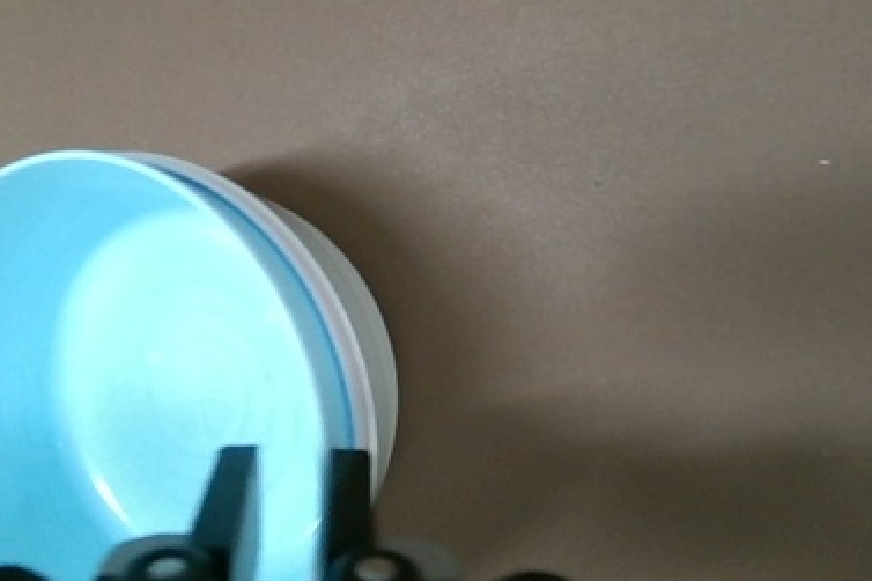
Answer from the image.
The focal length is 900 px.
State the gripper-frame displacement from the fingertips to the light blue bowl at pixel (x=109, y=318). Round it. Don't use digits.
left five centimetres, up one centimetre, forward eight centimetres
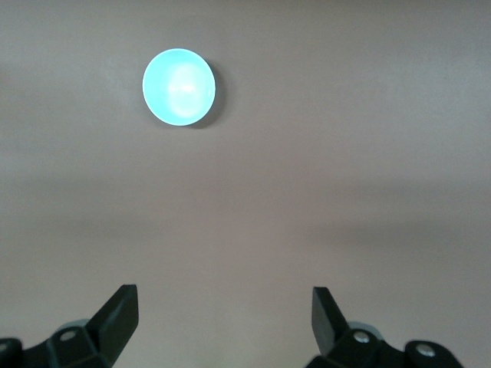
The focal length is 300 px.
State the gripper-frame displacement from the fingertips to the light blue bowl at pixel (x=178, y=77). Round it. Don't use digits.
left ten centimetres, up twenty centimetres, forward thirty-seven centimetres
